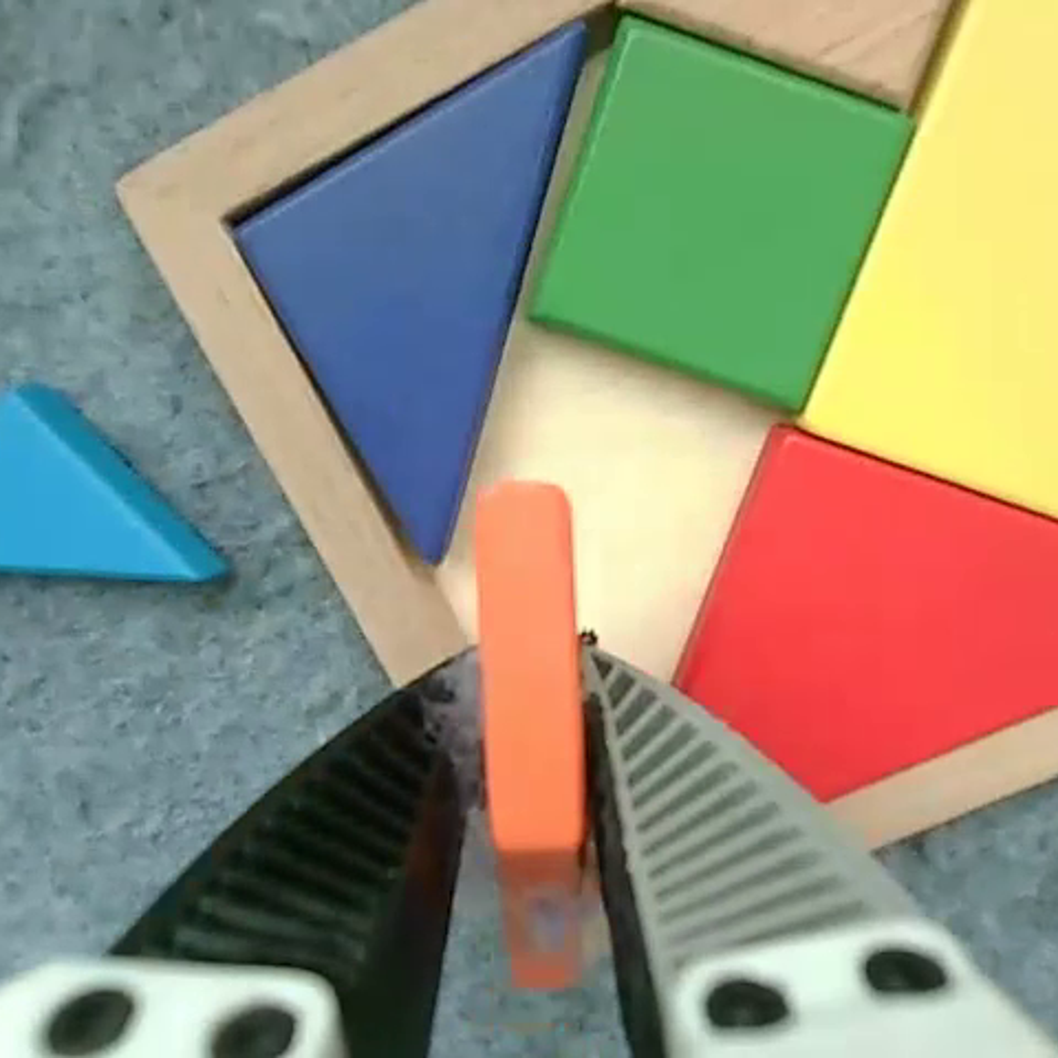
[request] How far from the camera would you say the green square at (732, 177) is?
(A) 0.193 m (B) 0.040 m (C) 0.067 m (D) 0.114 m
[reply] D
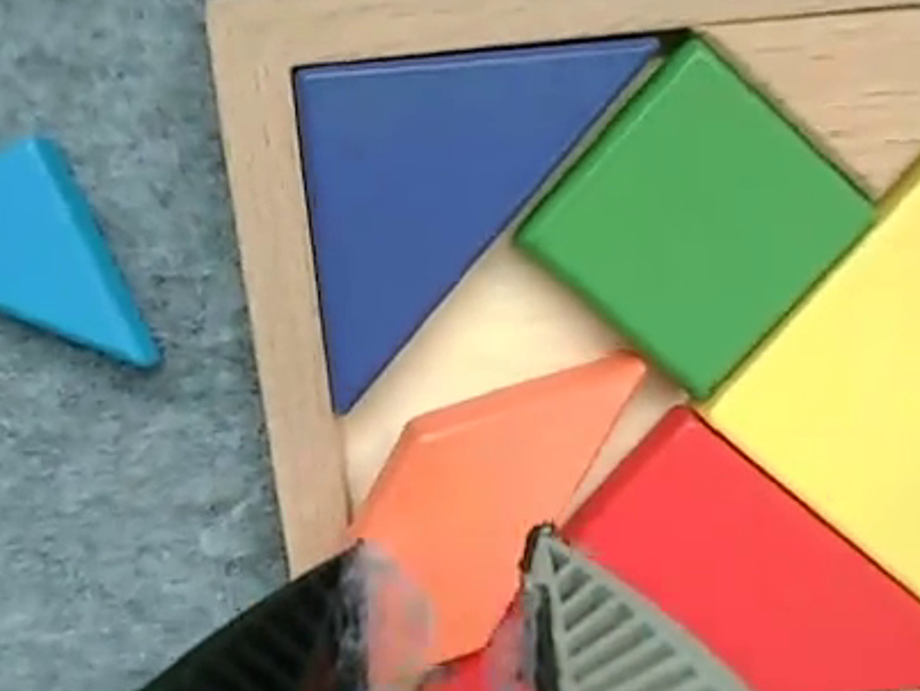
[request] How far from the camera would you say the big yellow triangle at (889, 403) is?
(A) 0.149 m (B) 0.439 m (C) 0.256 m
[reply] A
